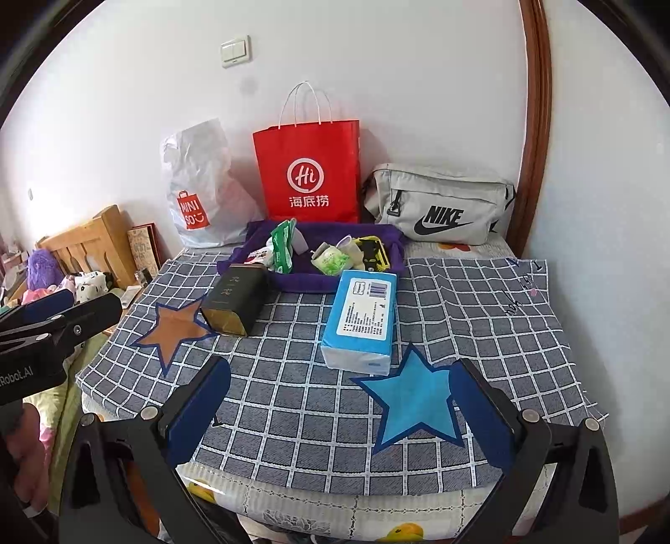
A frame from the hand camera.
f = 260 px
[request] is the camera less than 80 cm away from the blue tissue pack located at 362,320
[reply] Yes
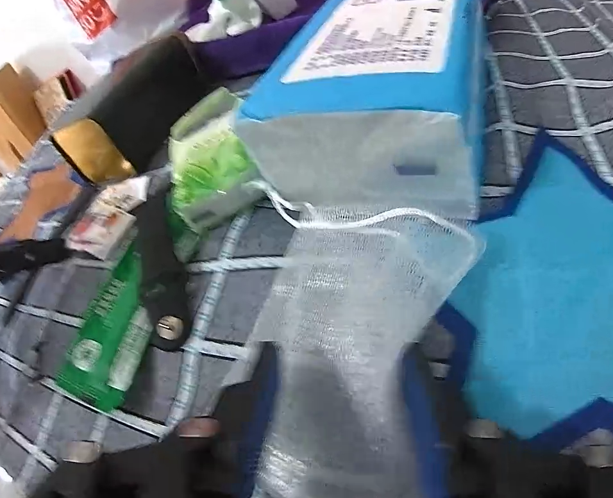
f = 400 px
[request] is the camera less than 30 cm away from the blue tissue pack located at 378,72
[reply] Yes
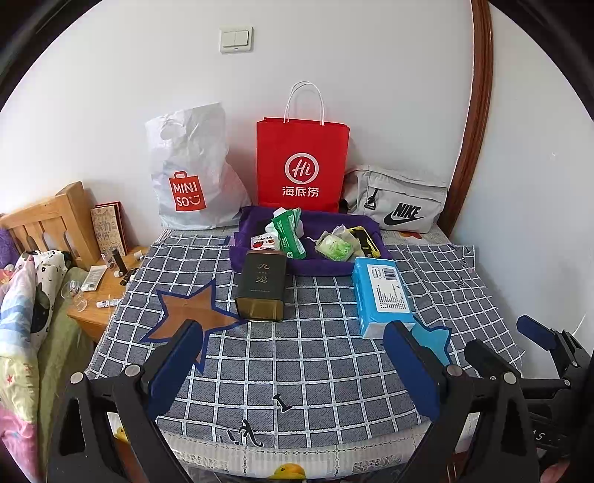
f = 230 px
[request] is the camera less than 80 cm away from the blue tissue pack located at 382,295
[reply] Yes
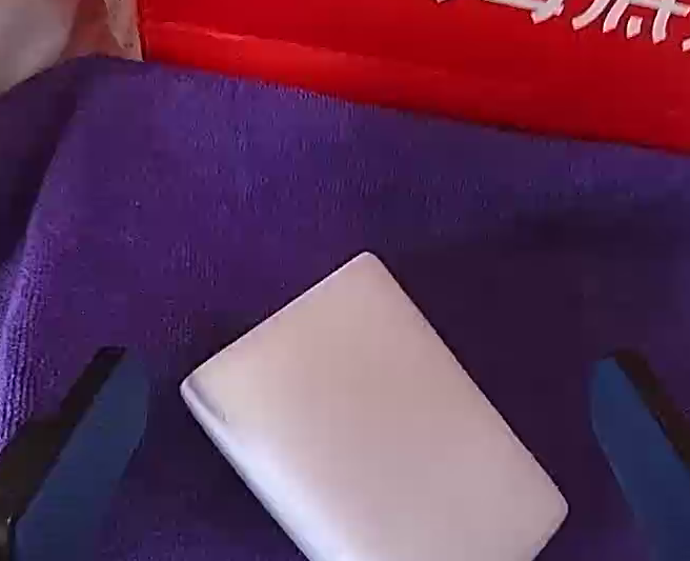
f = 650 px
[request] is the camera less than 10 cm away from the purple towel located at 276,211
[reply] No
